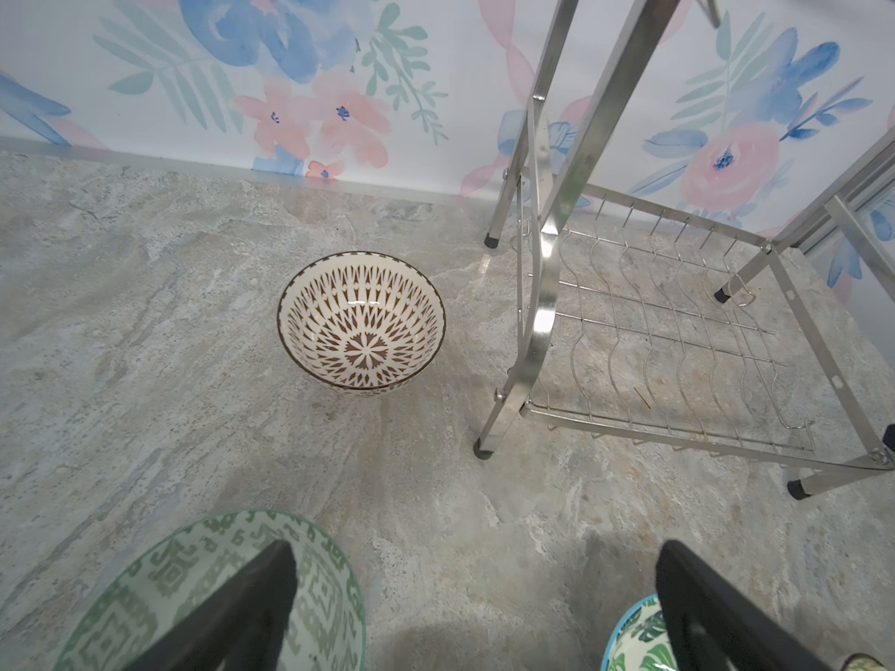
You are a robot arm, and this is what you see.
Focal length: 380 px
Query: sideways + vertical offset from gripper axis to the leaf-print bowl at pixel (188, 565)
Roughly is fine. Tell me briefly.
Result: Just 6 in left and 4 in down.
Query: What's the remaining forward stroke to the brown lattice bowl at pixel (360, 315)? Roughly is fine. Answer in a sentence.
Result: The brown lattice bowl at pixel (360, 315) is 9 in ahead.
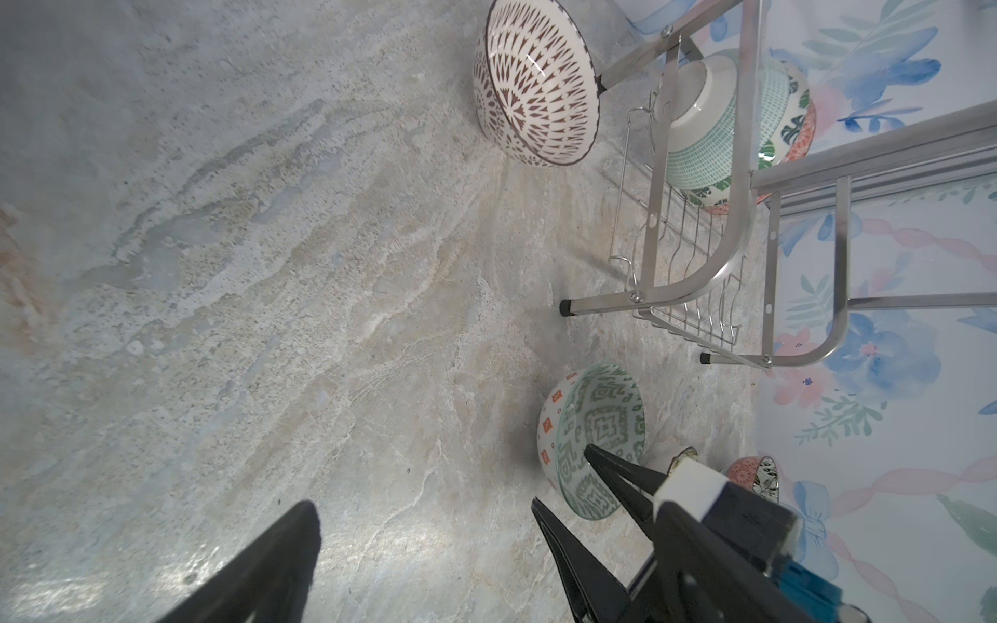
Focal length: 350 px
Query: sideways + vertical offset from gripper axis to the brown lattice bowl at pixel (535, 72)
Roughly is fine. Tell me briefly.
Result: Just 2 in right and 5 in up.
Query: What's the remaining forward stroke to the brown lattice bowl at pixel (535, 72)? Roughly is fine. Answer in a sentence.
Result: The brown lattice bowl at pixel (535, 72) is 11 in ahead.
